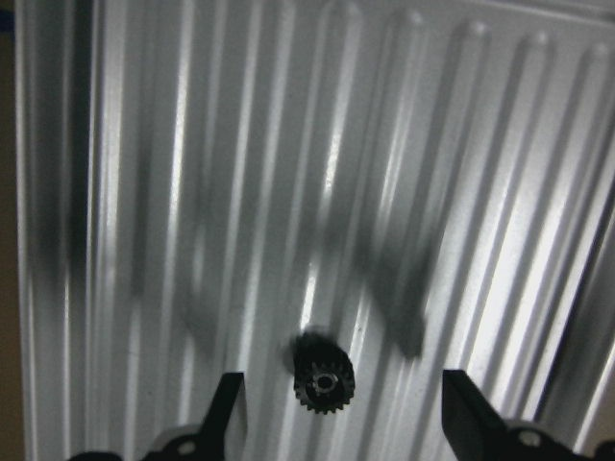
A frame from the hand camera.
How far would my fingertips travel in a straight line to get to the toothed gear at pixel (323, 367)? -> Around 1.2 cm
